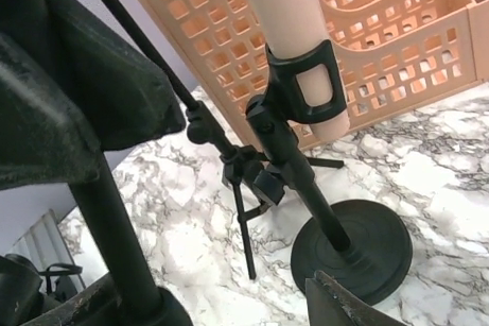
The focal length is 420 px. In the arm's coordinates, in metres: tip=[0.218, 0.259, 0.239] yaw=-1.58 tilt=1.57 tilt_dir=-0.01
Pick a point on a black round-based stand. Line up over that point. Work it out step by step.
Black round-based stand: at (373, 267)
Spot straight below the gripper: (222, 281)
Gap right in the picture ≈ 0.026 m
Gap up in the picture ≈ 0.121 m
Picture right, in the arm's axes = (cos(yaw), sin(yaw)) = (cos(-1.58), sin(-1.58)) = (-0.009, -1.000)
Picture up, in the arm's axes = (-sin(yaw), cos(yaw)) = (1.000, -0.009)
Move = gap right × picture right + gap up × picture up = 0.026 × (-0.009, -1.000) + 0.121 × (1.000, -0.009) = (0.121, -0.027) m
Goal = tip + move = (0.218, 0.259) + (0.121, -0.027) = (0.339, 0.232) m
Distance to move = √(0.121² + (-0.027)²) = 0.124 m
Lined up before the move (within 0.02 m)? 0.124 ≥ 0.02, so no
